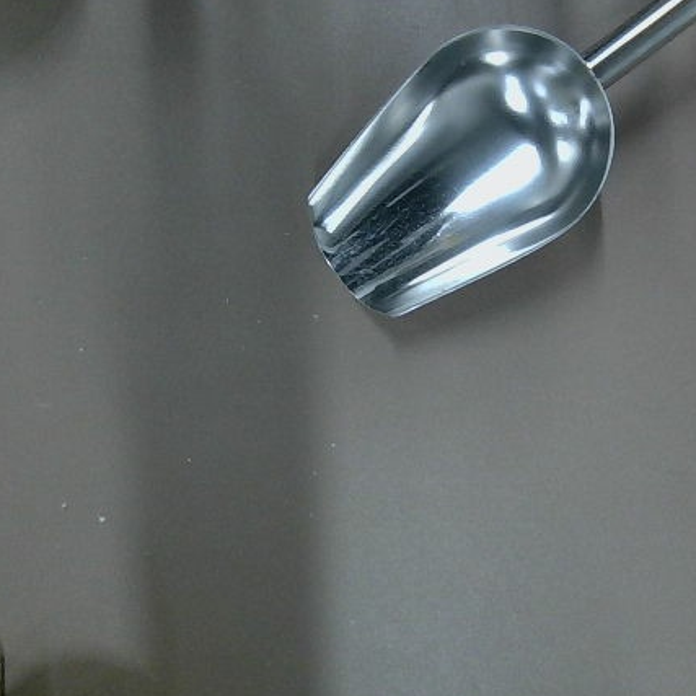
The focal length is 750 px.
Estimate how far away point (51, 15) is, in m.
0.366
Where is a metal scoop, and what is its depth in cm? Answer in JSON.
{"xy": [470, 168], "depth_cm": 34.6}
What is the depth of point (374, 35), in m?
0.368
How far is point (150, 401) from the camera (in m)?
0.368
